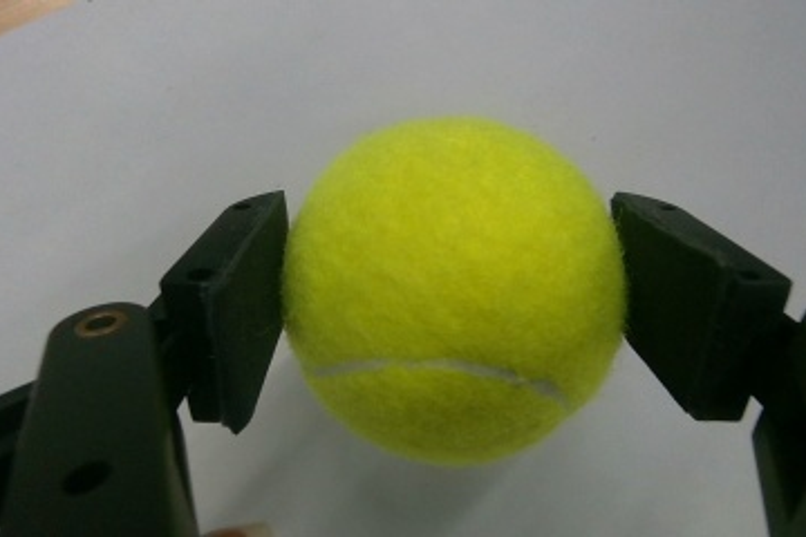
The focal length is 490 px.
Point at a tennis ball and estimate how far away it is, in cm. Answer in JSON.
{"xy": [453, 289], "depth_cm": 7.0}
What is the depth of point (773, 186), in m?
0.19
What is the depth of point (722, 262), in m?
0.08
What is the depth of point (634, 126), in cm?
19.0
